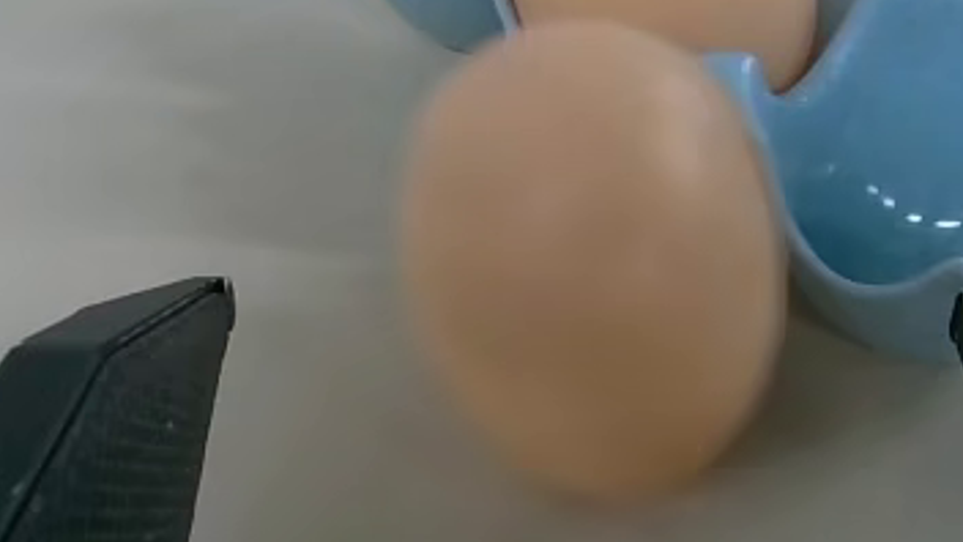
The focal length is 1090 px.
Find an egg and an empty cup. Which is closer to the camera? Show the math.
Egg: at (597, 250), depth ≈ 10.5 cm
Empty cup: at (915, 220), depth ≈ 15.0 cm
Depths: 10.5 < 15.0
Closer to the camera: egg
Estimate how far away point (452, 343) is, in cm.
11.3
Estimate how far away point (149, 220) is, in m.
0.151
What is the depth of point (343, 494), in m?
0.116
